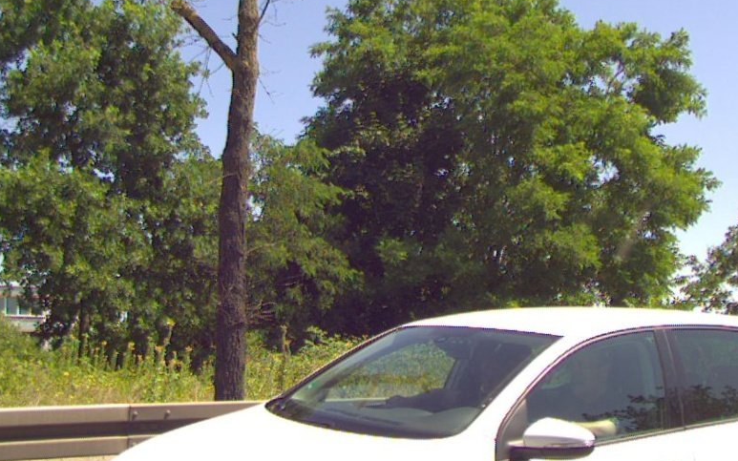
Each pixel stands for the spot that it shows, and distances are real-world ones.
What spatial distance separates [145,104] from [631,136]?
11.6m

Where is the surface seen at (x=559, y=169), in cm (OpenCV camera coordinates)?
(455, -139, 2328)

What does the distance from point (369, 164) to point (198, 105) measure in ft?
20.0

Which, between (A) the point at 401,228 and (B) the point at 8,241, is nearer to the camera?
(B) the point at 8,241

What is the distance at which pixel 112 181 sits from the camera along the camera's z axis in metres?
20.3

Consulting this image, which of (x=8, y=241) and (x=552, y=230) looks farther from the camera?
(x=552, y=230)

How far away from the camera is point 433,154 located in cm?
2555

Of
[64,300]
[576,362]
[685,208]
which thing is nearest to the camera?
[576,362]

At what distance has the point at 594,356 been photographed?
5.30 m

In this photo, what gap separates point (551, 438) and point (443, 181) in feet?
73.8

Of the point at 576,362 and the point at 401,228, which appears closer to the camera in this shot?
the point at 576,362

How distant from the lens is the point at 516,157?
26.6 m

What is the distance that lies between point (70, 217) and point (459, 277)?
965 centimetres

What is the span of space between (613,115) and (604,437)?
2078 centimetres

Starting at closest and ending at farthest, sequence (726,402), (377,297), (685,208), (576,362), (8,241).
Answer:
1. (726,402)
2. (576,362)
3. (8,241)
4. (377,297)
5. (685,208)

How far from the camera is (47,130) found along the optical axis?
1980 centimetres

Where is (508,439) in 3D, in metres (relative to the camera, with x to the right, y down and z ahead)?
(0.55, 0.81, 3.77)

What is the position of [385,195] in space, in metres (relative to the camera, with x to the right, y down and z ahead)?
(0.39, -0.86, 24.42)

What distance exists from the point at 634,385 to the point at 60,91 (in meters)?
17.5

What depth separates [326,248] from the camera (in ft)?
74.5

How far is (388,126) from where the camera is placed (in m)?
25.8

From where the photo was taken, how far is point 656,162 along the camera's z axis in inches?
957

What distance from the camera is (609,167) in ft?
92.8
